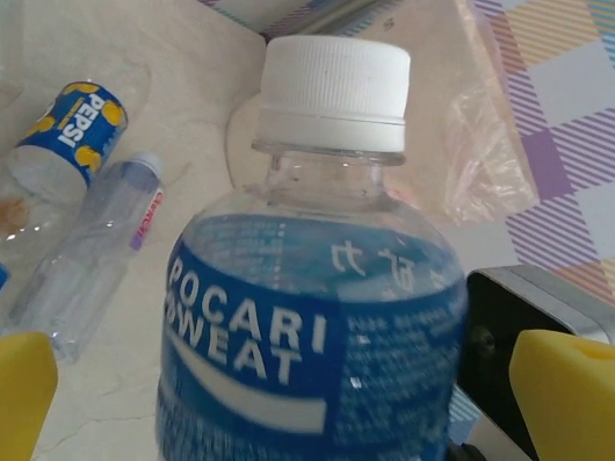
From the jaws, how far left or right is the blue-labelled bottle at (315, 335) in metres?
0.006 m to the right
Gripper vs the blue-labelled bottle at (315, 335) in the camera picture: move up or move down to point straight at it?
up
Where along the depth axis is the blue-labelled bottle at (315, 335), counting from the camera in metres?
0.084 m
